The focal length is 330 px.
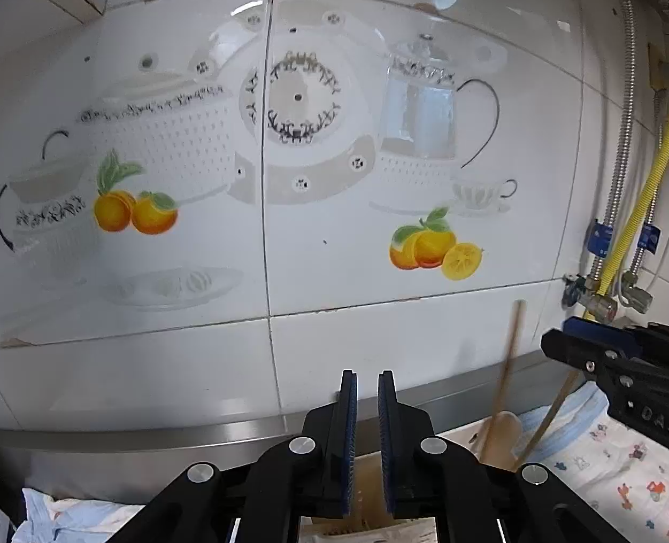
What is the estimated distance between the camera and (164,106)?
0.177 meters

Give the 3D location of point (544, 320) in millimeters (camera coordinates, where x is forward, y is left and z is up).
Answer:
(370, -277, -62)

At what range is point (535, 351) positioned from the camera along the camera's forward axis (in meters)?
0.383

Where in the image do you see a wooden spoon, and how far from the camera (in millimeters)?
(503, 433), 245 millimeters

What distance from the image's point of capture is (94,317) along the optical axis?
0.692ft

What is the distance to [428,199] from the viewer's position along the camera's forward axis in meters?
0.257

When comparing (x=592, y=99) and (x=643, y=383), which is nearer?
(x=643, y=383)

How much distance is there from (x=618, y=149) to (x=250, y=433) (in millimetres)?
497

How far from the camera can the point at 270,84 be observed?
7.56 inches

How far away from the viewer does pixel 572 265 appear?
0.347m

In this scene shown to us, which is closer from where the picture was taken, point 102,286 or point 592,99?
point 102,286

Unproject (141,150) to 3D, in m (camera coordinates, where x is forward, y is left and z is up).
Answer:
(0.183, 0.130, 0.082)

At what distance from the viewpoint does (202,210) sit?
21.2 cm

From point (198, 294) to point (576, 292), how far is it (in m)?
0.436

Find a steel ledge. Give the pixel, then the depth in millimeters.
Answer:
(150, 435), 254 millimeters

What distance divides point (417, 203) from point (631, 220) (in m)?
0.331

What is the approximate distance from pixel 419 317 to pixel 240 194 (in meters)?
0.194

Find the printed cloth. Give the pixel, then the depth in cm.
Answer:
(605, 476), 26.8 cm

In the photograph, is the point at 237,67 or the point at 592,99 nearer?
the point at 237,67

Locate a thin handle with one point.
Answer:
(551,422)

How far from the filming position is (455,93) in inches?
8.91
